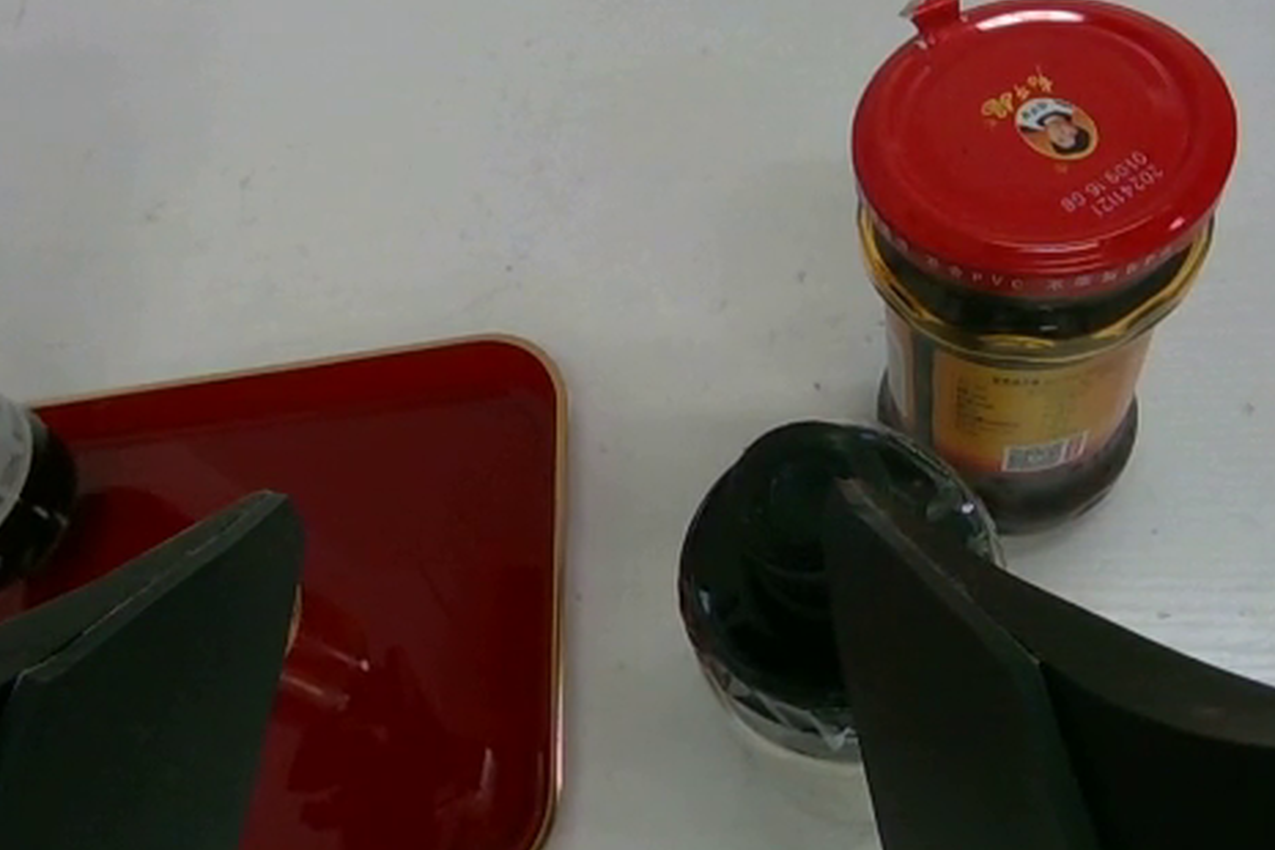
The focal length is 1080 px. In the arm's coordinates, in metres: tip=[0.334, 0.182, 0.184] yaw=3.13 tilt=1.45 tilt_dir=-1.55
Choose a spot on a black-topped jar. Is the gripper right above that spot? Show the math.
Black-topped jar: at (758, 601)
Spot straight below the gripper: (753, 769)
Error right in the picture ≈ 0.020 m
Error up in the picture ≈ 0.002 m
Picture right, in the arm's axes = (cos(yaw), sin(yaw)) = (cos(3.13), sin(3.13)) = (-1.000, 0.012)
Picture up, in the arm's axes = (-sin(yaw), cos(yaw)) = (-0.012, -1.000)
Move = error right · picture right + error up · picture up = 0.020 · (-1.000, 0.012) + 0.002 · (-0.012, -1.000) = (-0.020, -0.002) m
Target = tip + move = (0.334, 0.182) + (-0.020, -0.002) = (0.314, 0.180) m
Distance to move = √((-0.020)² + (-0.002)²) = 0.02010 m
Lined up (within 0.02 m)? 0.02010 ≥ 0.02, so no
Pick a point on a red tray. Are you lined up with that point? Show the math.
Red tray: at (409, 766)
Spot straight below the gripper: (753, 769)
Error right in the picture ≈ -0.096 m
Error up in the picture ≈ 0.007 m
Picture right, in the arm's axes = (cos(yaw), sin(yaw)) = (cos(3.13), sin(3.13)) = (-1.000, 0.012)
Picture up, in the arm's axes = (-sin(yaw), cos(yaw)) = (-0.012, -1.000)
Move = error right · picture right + error up · picture up = -0.096 · (-1.000, 0.012) + 0.007 · (-0.012, -1.000) = (0.096, -0.008) m
Target = tip + move = (0.334, 0.182) + (0.096, -0.008) = (0.430, 0.174) m
Distance to move = √(0.096² + (-0.008)²) = 0.096 m
Lined up (within 0.02 m)? 0.096 ≥ 0.02, so no
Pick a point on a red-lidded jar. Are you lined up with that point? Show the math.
Red-lidded jar: at (1043, 143)
Spot straight below the gripper: (753, 769)
Error right in the picture ≈ 0.081 m
Error up in the picture ≈ 0.073 m
Picture right, in the arm's axes = (cos(yaw), sin(yaw)) = (cos(3.13), sin(3.13)) = (-1.000, 0.012)
Picture up, in the arm's axes = (-sin(yaw), cos(yaw)) = (-0.012, -1.000)
Move = error right · picture right + error up · picture up = 0.081 · (-1.000, 0.012) + 0.073 · (-0.012, -1.000) = (-0.082, -0.072) m
Target = tip + move = (0.334, 0.182) + (-0.082, -0.072) = (0.252, 0.110) m
Distance to move = √((-0.082)² + (-0.072)²) = 0.109 m
Lined up (within 0.02 m)? 0.109 ≥ 0.02, so no
